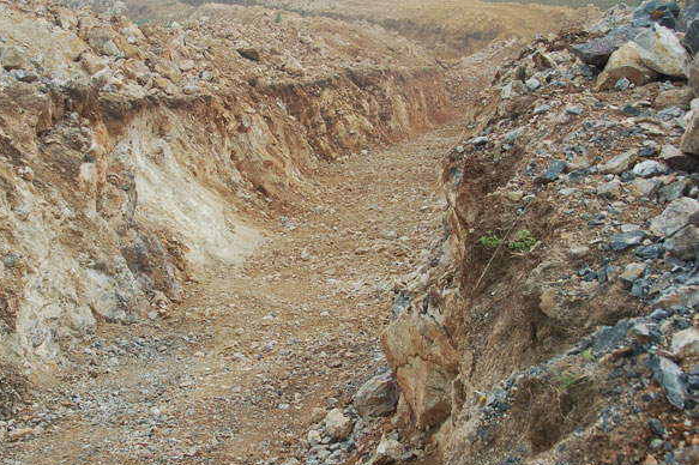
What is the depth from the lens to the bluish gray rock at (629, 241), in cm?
493.4
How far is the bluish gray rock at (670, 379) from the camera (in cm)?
352.7
